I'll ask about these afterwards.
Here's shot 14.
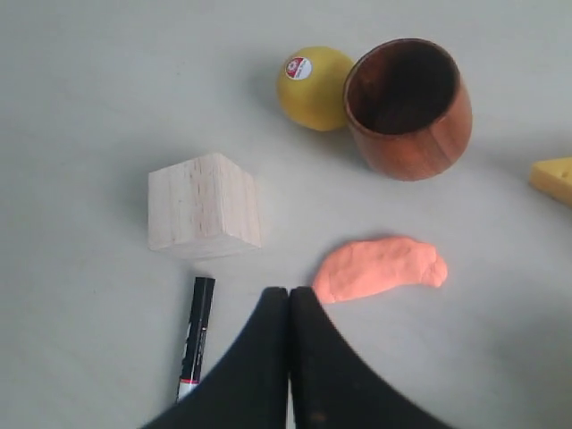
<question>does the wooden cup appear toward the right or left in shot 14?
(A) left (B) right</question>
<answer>B</answer>
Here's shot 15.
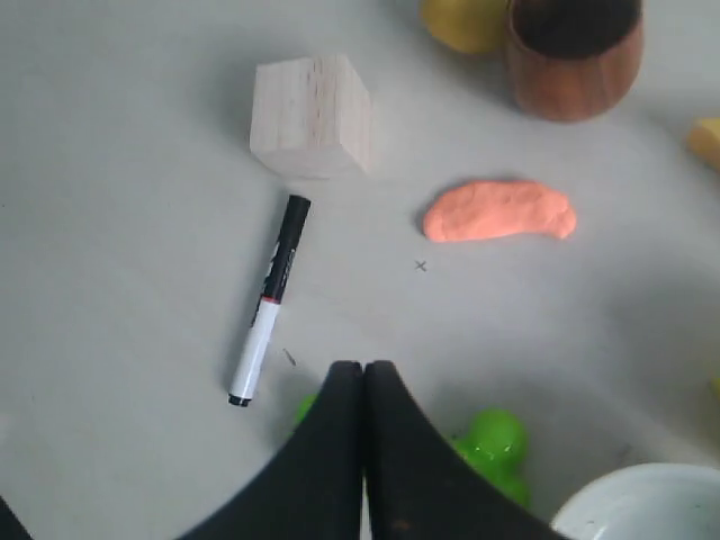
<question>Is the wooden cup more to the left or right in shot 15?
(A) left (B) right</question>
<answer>B</answer>
